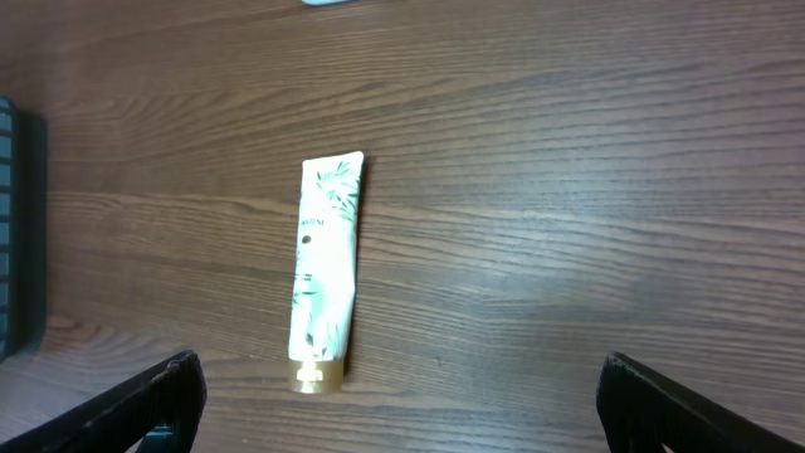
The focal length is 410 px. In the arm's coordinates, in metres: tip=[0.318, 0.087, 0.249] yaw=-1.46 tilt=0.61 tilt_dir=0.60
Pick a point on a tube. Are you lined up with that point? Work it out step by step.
Tube: pixel (331, 174)
Spot straight below the gripper: (497, 297)
Offset right in the picture: about -0.146 m
Offset up in the picture: about 0.110 m
Picture right, in the arm's axes = (cos(yaw), sin(yaw)) = (cos(-1.46), sin(-1.46)) = (0.111, -0.994)
Picture up, in the arm's axes = (-sin(yaw), cos(yaw)) = (0.994, 0.111)
Move = offset right * picture right + offset up * picture up = -0.146 * (0.111, -0.994) + 0.110 * (0.994, 0.111) = (0.093, 0.157) m
Target = tip + move = (0.318, 0.087) + (0.093, 0.157) = (0.411, 0.244) m
Length of the move = sqrt(0.093^2 + 0.157^2) = 0.182 m
Lined up (within 0.02 m)? 0.182 >= 0.02, so no
